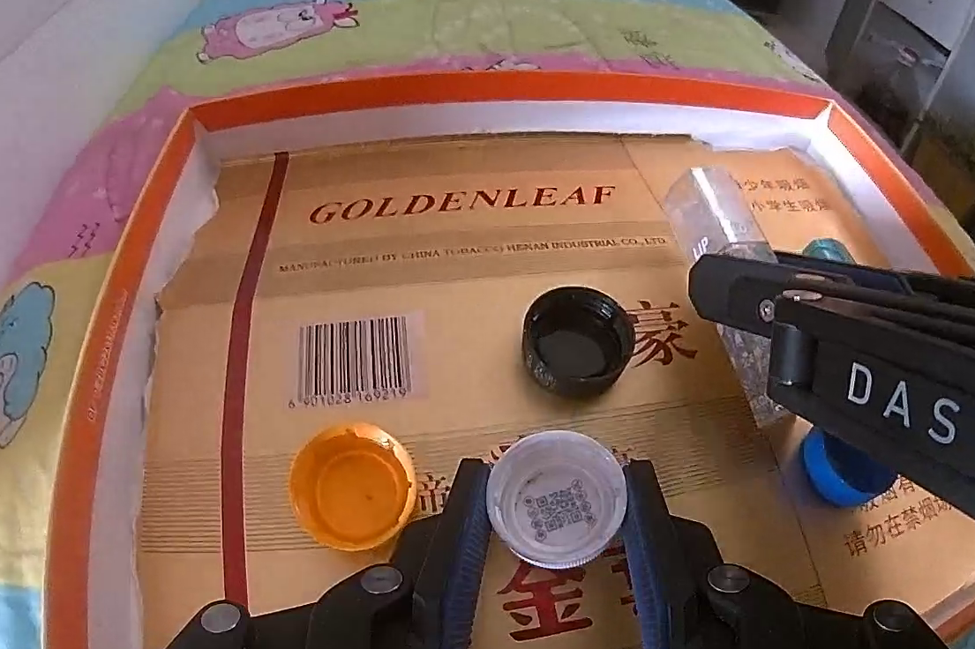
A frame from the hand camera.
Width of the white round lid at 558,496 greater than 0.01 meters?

Yes.

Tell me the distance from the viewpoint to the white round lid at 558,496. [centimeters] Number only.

12.3

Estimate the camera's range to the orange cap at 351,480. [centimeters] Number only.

11.7

